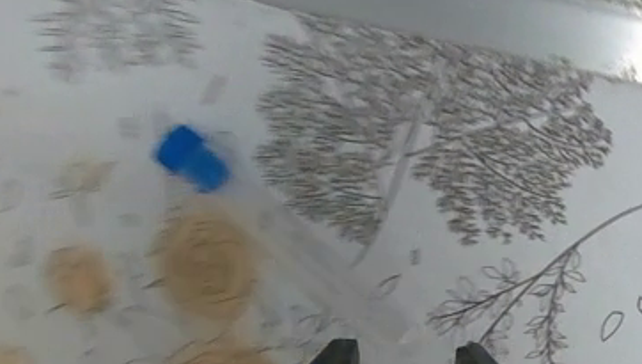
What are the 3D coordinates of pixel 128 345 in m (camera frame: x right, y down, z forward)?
(-0.054, 0.046, 0.220)

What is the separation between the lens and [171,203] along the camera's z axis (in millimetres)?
215

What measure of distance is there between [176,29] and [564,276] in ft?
0.392

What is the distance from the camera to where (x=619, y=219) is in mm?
184

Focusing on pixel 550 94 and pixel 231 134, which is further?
pixel 231 134

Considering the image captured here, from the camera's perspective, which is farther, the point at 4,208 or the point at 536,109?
the point at 4,208

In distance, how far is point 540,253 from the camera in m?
0.189

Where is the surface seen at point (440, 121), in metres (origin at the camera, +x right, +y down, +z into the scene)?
(0.031, -0.015, 0.195)

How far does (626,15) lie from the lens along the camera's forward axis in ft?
0.605

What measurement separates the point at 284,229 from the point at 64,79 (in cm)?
7.3

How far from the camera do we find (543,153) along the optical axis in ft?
0.618

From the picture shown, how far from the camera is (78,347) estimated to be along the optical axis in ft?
0.735

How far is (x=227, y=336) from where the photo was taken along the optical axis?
21.2cm

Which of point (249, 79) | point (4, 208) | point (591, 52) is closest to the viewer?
point (591, 52)

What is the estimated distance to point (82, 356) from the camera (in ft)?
0.735

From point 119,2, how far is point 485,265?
118 mm

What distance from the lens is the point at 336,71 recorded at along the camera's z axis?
7.92 inches

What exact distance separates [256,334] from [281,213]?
34 millimetres

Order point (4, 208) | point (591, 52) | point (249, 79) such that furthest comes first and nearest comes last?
point (4, 208), point (249, 79), point (591, 52)

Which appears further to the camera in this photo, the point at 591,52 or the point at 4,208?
the point at 4,208

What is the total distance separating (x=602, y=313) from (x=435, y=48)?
0.259 feet

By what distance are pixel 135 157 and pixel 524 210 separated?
0.105 metres

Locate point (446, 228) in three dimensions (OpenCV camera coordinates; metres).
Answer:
(0.032, 0.012, 0.195)
